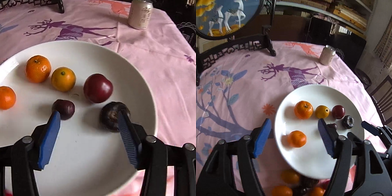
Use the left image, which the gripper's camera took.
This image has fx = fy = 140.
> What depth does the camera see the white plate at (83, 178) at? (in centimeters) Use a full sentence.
The white plate at (83, 178) is at a depth of 12.7 cm.
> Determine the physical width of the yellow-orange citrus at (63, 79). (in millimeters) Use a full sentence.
Side to side, the width of the yellow-orange citrus at (63, 79) is about 36 mm.
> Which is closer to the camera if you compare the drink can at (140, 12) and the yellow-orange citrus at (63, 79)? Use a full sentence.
Between the yellow-orange citrus at (63, 79) and the drink can at (140, 12), the nearer to the camera turns out to be the yellow-orange citrus.
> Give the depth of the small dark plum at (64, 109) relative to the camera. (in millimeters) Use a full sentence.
From the viewpoint of this photo, the small dark plum at (64, 109) is 165 mm away.
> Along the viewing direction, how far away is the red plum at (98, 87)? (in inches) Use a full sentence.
The red plum at (98, 87) is at a depth of 6.8 in.
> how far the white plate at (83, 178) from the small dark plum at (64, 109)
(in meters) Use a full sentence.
From the white plate at (83, 178) to the small dark plum at (64, 109) it is 0.089 m.
